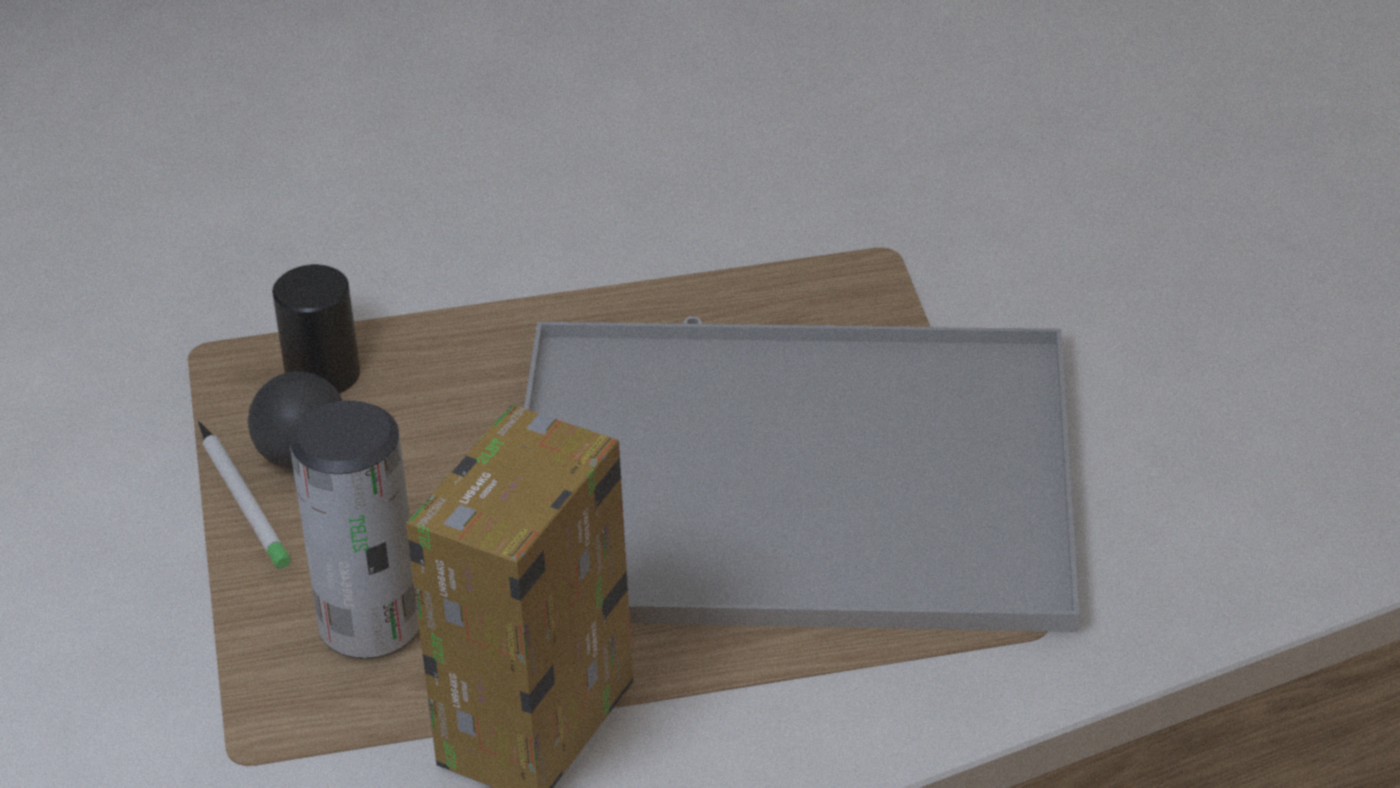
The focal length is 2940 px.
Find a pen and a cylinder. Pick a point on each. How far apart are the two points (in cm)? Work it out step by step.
Pen: pixel (245, 499), depth ≈ 157.3 cm
Cylinder: pixel (317, 324), depth ≈ 161.4 cm
Offset in the image plane ≈ 10.0 cm
Depth offset = 161.4 − 157.3 = 4.1 cm
Straight-line distance = √(offset in the image plane² + depth offset²) = √(10.0² + 4.1²) = 10.8 cm
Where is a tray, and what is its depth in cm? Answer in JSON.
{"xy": [829, 470], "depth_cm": 158.7}
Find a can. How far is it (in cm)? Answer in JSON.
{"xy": [356, 527], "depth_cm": 142.8}
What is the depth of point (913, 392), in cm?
163.4
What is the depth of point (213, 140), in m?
1.85
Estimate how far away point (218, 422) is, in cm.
163.5
